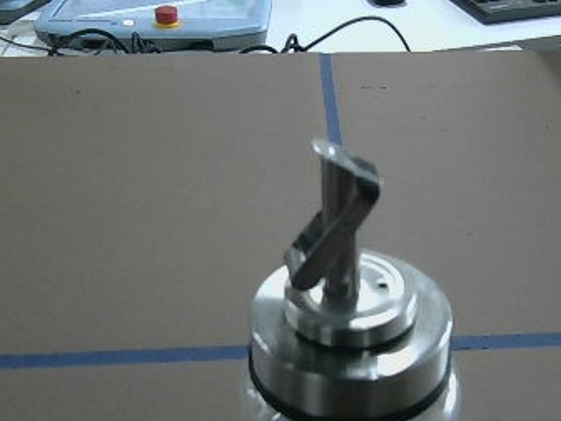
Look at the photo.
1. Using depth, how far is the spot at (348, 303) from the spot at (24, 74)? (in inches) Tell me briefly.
The Euclidean distance from the spot at (348, 303) to the spot at (24, 74) measures 23.6 in.
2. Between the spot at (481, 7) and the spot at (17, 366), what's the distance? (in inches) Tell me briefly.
As the crow flies, the spot at (481, 7) to the spot at (17, 366) is 34.7 in.
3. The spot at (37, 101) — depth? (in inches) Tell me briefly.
Relative to the camera, the spot at (37, 101) sits at a depth of 26.2 in.
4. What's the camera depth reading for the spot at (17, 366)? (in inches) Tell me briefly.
From the lens, the spot at (17, 366) is about 16.1 in away.
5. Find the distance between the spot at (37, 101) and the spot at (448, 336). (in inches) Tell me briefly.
The spot at (448, 336) lies at a distance from the spot at (37, 101) of about 21.7 in.
